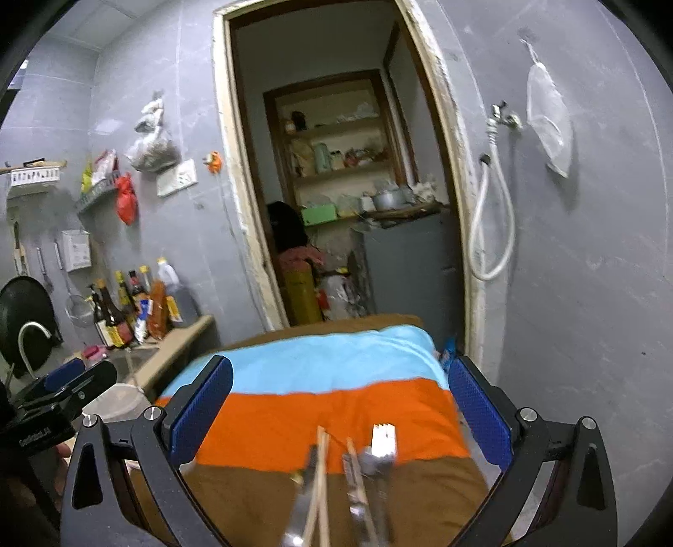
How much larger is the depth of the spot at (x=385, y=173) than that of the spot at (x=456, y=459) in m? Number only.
1.76
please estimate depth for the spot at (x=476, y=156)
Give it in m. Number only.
0.68
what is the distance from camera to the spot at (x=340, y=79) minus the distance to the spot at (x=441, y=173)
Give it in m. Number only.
0.35
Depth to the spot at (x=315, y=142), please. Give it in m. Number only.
1.91
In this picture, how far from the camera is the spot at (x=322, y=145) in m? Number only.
1.88
